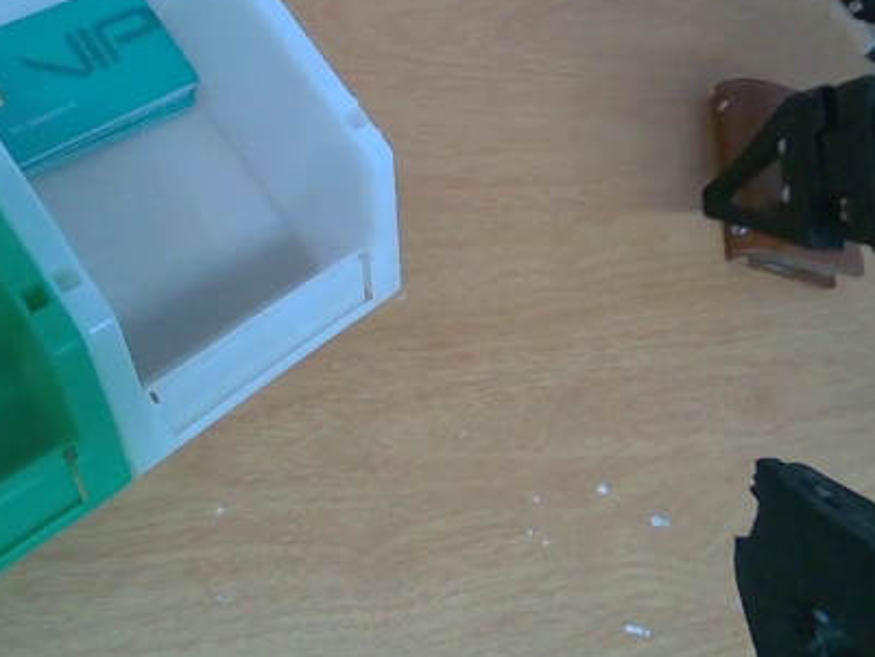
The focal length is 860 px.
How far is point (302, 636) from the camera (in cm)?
29.9
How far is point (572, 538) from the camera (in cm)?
34.9
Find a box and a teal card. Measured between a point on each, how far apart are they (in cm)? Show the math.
Box: at (217, 243), depth ≈ 34.2 cm
Teal card: at (86, 70), depth ≈ 33.0 cm
Gap across the image ≈ 8.3 cm
Depth gap = 34.2 - 33.0 = 1.2 cm
Distance = √(gap across the image² + depth gap²) = √(8.3² + 1.2²) = 8.4 cm
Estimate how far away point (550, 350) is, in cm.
37.8
